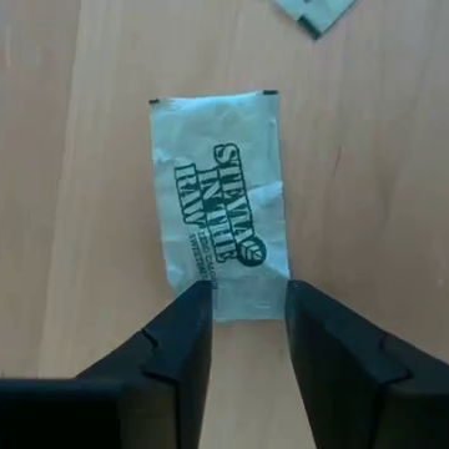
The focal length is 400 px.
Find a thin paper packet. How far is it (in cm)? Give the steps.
Location: (218, 195)
Edges: (213, 98), (227, 319)
Apparent size = sqrt((227 - 213)^2 + (319 - 98)^2) = 221 px
Physical size: about 6.1 cm
Distance from the camera = focal length * physical size / apparent size = 400 * 6.1 / 221 = 11.0 cm
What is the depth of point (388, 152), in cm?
9.9
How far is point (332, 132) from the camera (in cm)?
10.3
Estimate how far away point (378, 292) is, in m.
0.10
